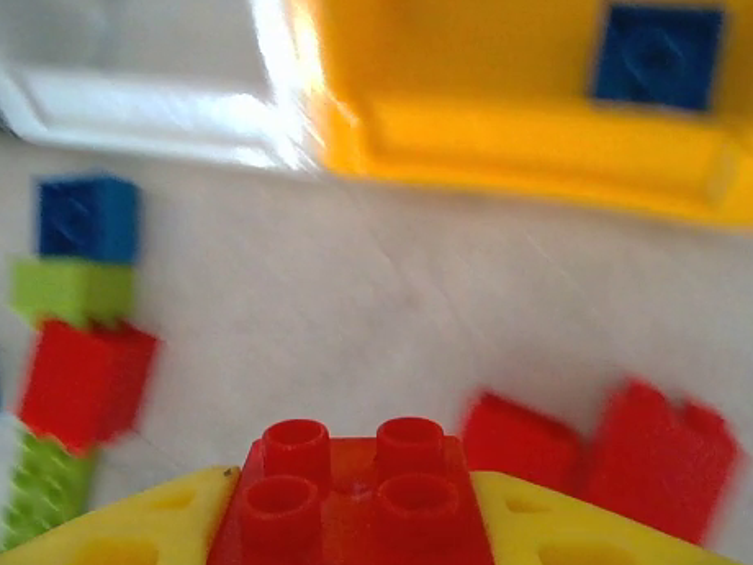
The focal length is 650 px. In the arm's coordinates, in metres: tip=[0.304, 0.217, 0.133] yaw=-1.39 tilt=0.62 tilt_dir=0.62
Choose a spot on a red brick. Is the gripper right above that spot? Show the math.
Red brick: pixel (352, 515)
Spot straight below the gripper: (460, 405)
Error right in the picture ≈ 0.005 m, ignoring height (the point only appears left of the landing spot because of the viewpoint)
Error up in the picture ≈ 0.004 m
Picture right, in the arm's axes = (cos(yaw), sin(yaw)) = (cos(-1.39), sin(-1.39)) = (0.180, -0.984)
Picture up, in the arm's axes = (-sin(yaw), cos(yaw)) = (0.984, 0.180)
Move = error right × picture right + error up × picture up = 0.005 × (0.180, -0.984) + 0.004 × (0.984, 0.180) = (0.005, -0.004) m
New position = tip + move = (0.304, 0.217) + (0.005, -0.004) = (0.309, 0.213) m
Distance to move = √(0.005² + (-0.004)²) = 0.006 m
Lined up (within 0.02 m)? 0.006 < 0.02, so yes
